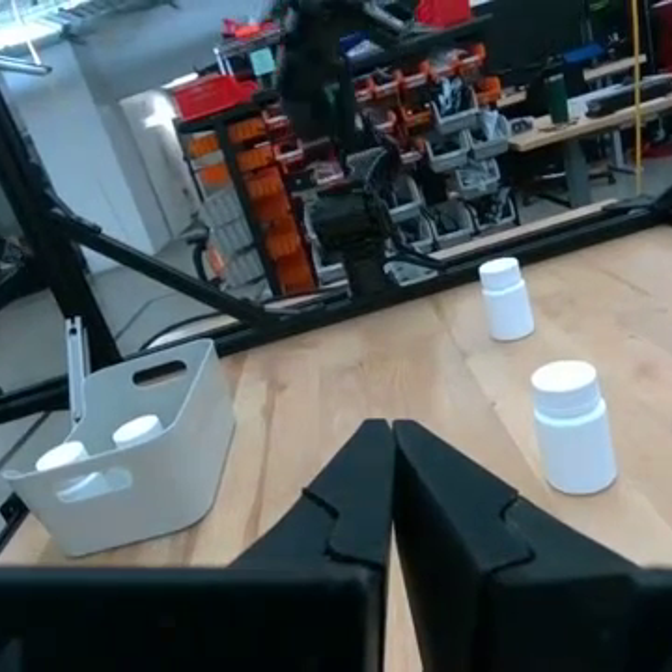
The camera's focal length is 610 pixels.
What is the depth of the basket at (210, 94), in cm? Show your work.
Physical size: about 30.6 cm
Opposite edges: (177, 107), (241, 82)
Size in the image = sqrt((241 - 177)^2 + (107 - 82)^2) = 69 px
Distance = focal length * physical size / size in the image = 610 * 30.6 / 69 = 270.5 cm
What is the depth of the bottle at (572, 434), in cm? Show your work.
Physical size: about 7.9 cm
Opposite edges: (561, 361), (582, 493)
Size in the image = sqrt((582 - 561)^2 + (493 - 361)^2) = 134 px
Distance = focal length * physical size / size in the image = 610 * 7.9 / 134 = 36.0 cm
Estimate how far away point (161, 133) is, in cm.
527.5
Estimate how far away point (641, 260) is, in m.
0.67
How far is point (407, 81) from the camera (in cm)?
245.8
